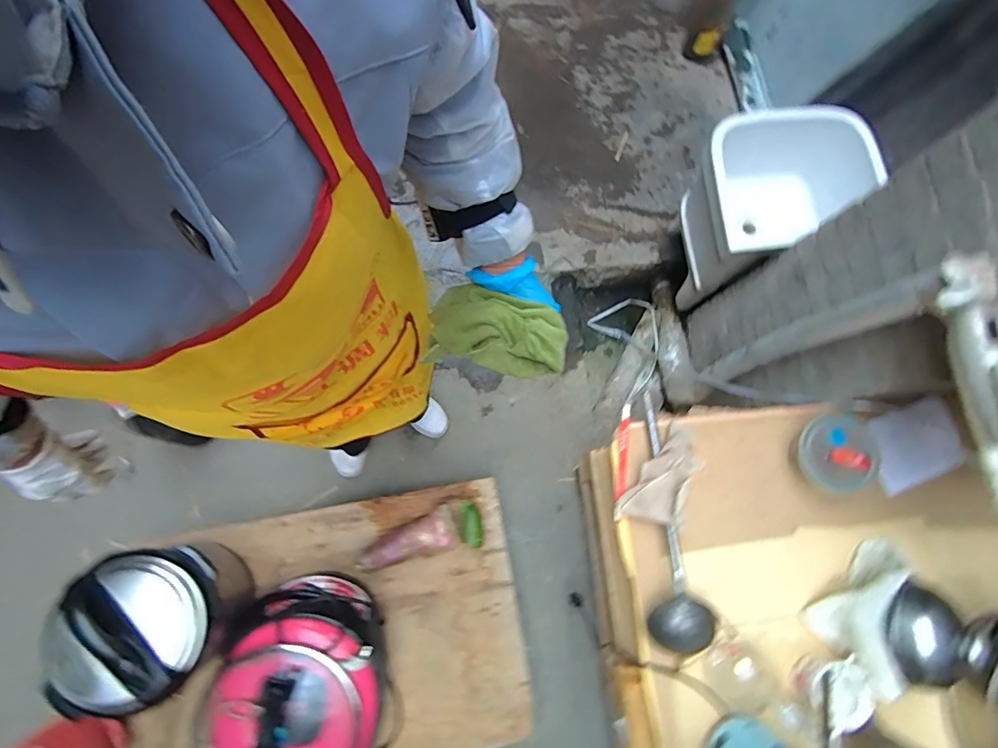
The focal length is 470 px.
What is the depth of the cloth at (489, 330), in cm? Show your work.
Edge pixels: (430, 318), (567, 344)
True size: about 15.4 cm
Size in pixels = sqrt((567 - 430)^2 + (344 - 318)^2) = 139 px
Distance from the camera = focal length * true size / size in pixels = 470 * 15.4 / 139 = 52.1 cm
